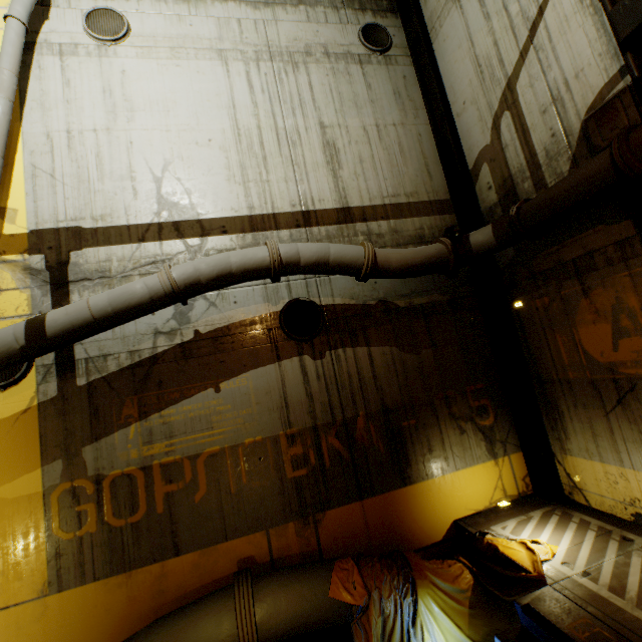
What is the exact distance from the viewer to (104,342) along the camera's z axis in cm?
522

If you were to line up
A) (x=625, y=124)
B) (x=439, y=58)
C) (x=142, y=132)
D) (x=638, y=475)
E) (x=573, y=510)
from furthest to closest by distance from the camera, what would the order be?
(x=439, y=58) → (x=142, y=132) → (x=573, y=510) → (x=638, y=475) → (x=625, y=124)

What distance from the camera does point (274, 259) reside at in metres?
4.72

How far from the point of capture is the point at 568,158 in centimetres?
482

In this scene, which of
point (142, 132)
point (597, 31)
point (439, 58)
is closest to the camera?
point (597, 31)

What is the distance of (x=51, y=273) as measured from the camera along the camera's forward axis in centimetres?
526

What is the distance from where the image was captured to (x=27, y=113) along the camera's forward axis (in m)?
5.68

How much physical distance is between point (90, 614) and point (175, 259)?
540 cm

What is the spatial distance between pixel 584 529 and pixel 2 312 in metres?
9.49

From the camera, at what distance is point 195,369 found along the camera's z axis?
5.41 metres

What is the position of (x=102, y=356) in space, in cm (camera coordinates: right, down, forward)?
(-352, 57, 518)

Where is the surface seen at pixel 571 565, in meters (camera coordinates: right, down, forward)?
(3.23, 3.15, 4.14)

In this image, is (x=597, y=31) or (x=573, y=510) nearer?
(x=597, y=31)

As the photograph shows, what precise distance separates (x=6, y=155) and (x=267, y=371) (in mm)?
5768

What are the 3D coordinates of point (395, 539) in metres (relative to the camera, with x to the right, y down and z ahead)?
(1.29, 3.76, 5.53)

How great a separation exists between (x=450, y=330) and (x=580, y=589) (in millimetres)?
4059

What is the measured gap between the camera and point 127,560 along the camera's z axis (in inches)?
186

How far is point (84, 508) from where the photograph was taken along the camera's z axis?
475cm

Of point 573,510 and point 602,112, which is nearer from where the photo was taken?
point 602,112

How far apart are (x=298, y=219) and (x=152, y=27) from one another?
4.92 metres

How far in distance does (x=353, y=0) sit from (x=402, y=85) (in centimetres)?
248

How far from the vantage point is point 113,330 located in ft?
17.3

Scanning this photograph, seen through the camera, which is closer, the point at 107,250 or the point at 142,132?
the point at 107,250
